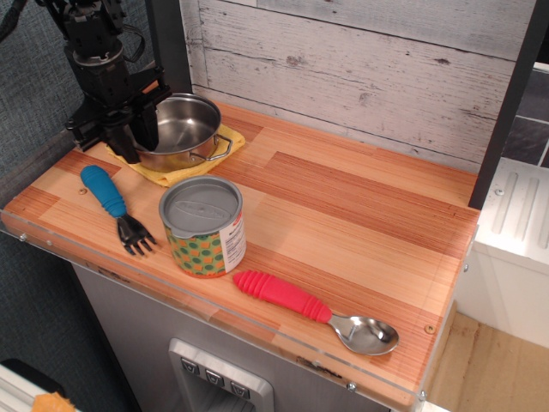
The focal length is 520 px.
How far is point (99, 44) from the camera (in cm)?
40.5
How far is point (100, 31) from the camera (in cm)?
39.7
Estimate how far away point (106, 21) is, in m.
0.40
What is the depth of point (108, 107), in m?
0.44
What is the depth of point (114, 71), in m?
0.43
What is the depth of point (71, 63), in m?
0.44
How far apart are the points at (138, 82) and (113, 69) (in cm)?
3.9
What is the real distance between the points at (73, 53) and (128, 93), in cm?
5.2
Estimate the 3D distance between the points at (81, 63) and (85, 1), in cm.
4.8
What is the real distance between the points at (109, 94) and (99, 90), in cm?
0.9
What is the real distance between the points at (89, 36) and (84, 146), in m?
0.10
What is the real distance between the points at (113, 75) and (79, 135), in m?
0.06
